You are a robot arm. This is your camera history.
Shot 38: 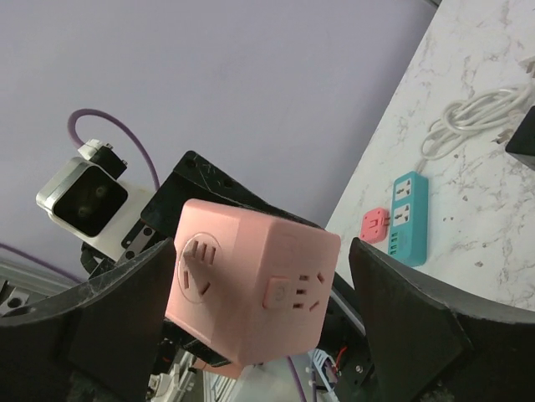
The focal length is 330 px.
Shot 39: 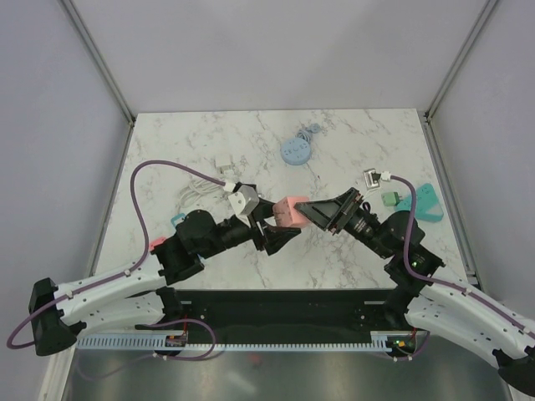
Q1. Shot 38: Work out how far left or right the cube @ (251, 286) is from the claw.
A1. left 0.4 centimeters

